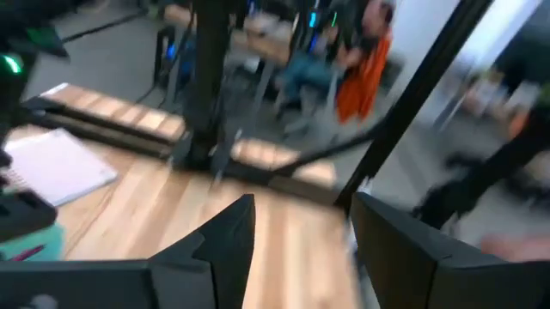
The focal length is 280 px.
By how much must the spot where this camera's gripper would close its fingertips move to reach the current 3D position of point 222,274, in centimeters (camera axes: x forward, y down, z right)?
(-4.6, 0.8, -2.3)

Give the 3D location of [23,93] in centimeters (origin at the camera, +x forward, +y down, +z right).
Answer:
(22.0, -5.1, -20.3)

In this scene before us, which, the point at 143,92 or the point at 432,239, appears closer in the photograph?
the point at 432,239

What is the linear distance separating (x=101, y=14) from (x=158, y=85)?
1808 mm

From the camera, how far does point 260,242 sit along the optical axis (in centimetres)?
53.3

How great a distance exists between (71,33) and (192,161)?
3.065 meters

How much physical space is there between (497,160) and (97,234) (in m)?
0.772

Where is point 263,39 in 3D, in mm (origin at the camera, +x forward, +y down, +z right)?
(1754, -743, -90)

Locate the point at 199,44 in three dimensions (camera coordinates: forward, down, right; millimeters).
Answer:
(452, -185, -127)

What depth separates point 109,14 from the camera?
3.444 meters

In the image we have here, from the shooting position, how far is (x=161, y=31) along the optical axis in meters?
2.378

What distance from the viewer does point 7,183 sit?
247 mm

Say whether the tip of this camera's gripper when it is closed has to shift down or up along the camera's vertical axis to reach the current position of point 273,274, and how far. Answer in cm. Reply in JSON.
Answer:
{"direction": "down", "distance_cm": 18.7}

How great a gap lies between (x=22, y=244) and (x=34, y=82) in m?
2.209

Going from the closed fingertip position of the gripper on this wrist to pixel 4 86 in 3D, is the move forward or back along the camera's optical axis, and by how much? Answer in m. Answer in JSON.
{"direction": "forward", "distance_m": 0.095}

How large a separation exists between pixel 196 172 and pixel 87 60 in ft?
8.170

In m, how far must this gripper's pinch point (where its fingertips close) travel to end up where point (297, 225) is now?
0.510

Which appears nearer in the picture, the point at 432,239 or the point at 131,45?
the point at 432,239

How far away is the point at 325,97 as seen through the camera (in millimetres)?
2488

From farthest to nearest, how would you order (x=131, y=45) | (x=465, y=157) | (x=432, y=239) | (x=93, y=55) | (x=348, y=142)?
(x=465, y=157) > (x=131, y=45) > (x=93, y=55) > (x=348, y=142) > (x=432, y=239)

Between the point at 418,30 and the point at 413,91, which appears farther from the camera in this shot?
the point at 418,30

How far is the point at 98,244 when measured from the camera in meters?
0.426

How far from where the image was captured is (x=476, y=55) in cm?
355.2

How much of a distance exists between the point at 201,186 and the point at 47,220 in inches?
14.63

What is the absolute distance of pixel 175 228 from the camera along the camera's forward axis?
49.4cm

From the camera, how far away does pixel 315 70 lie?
2393 mm

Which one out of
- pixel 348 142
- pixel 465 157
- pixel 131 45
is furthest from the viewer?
pixel 465 157
